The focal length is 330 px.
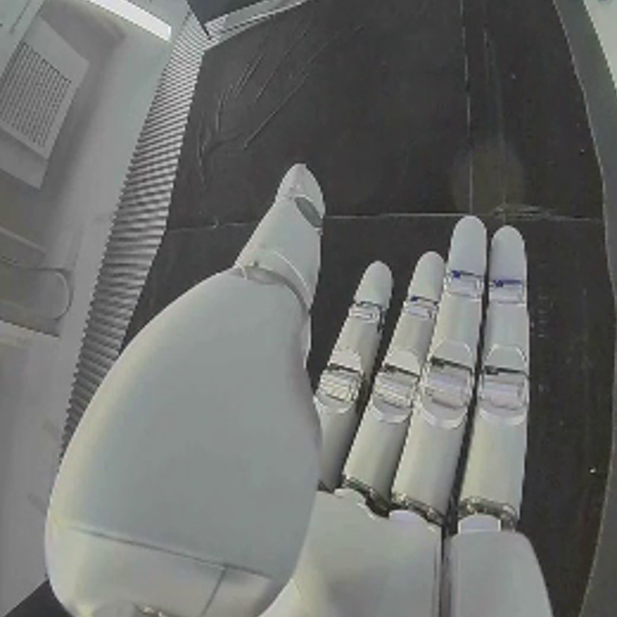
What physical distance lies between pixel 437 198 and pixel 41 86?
7.870 ft

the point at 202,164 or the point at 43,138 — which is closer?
the point at 202,164

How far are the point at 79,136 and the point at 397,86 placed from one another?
2.039 m

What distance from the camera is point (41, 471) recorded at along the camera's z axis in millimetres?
1495

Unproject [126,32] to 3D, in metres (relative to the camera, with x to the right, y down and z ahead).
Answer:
(-1.323, -1.680, 1.838)

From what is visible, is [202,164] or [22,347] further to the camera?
[22,347]

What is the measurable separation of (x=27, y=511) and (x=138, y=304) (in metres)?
1.533

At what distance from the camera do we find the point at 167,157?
1357 mm

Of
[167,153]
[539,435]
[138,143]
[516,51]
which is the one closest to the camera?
[539,435]

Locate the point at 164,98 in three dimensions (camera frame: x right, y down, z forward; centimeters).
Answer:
(-77.0, -93.0, 151.4)

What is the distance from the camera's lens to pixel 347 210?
2.654ft

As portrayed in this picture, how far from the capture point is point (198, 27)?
149.7 cm

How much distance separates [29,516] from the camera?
4.636 ft

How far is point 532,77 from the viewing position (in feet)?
2.042

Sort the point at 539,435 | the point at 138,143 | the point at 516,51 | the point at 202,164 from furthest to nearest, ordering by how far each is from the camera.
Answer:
the point at 138,143
the point at 202,164
the point at 516,51
the point at 539,435

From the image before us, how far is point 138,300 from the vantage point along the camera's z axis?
1217mm

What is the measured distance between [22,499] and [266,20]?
2588mm

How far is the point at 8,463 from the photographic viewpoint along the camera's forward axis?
137.0 centimetres

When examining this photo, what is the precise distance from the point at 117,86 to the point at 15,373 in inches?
67.90

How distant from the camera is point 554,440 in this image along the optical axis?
19.31 inches

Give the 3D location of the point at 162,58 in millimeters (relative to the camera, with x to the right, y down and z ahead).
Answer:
(-911, -1300, 1701)

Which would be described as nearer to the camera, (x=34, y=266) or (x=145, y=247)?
(x=145, y=247)

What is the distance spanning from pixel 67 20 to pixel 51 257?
1.376m
